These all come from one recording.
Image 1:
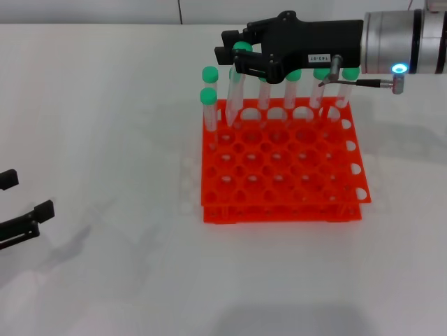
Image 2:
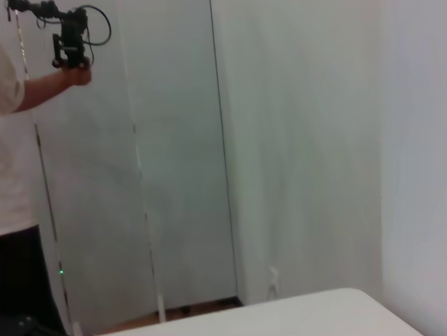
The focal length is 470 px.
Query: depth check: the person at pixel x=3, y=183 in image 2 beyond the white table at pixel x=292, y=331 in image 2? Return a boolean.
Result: true
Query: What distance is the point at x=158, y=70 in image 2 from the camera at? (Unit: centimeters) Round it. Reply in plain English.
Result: The camera sees the point at x=158, y=70 in image 2 at a depth of 180 cm.
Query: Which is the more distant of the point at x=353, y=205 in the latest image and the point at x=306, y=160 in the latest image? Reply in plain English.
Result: Comparing the point at x=353, y=205 in the latest image with the point at x=306, y=160 in the latest image, the object at greater depth is the point at x=306, y=160 in the latest image.
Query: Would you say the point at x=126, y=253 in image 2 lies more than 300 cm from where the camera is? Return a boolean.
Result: false
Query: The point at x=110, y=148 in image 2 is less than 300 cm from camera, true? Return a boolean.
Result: true
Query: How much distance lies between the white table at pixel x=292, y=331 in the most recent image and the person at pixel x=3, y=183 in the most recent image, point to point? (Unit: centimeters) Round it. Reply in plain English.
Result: The distance of the white table at pixel x=292, y=331 in the most recent image from the person at pixel x=3, y=183 in the most recent image is about 84 cm.
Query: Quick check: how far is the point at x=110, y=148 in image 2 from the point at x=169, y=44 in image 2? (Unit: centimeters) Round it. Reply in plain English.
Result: distance from the point at x=110, y=148 in image 2 to the point at x=169, y=44 in image 2 is roughly 46 cm
